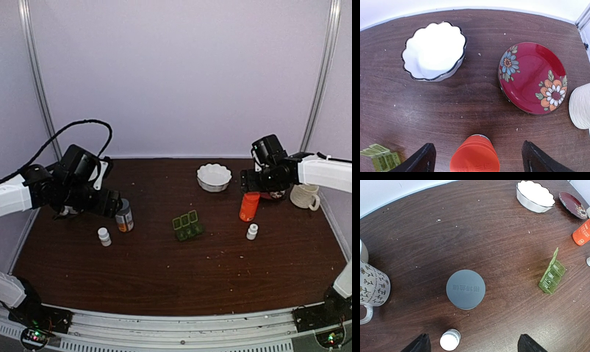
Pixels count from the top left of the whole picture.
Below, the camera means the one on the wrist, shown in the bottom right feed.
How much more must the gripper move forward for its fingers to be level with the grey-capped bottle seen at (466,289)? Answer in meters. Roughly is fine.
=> 0.08
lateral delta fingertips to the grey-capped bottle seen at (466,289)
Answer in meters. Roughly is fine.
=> left: 0.01
